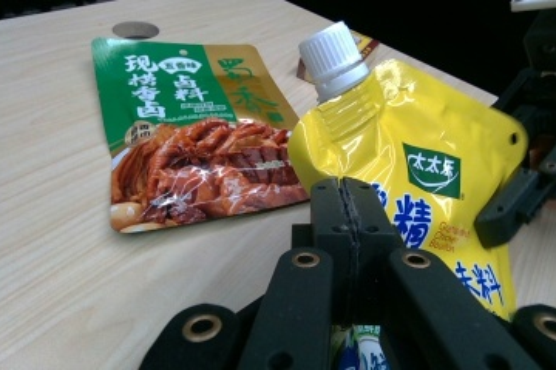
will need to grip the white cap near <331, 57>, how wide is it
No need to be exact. ~21 millimetres
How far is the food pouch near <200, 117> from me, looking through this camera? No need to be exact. ~279 millimetres
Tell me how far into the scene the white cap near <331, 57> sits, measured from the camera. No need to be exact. ~128 millimetres
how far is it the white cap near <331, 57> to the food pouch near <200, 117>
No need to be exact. ~182 millimetres
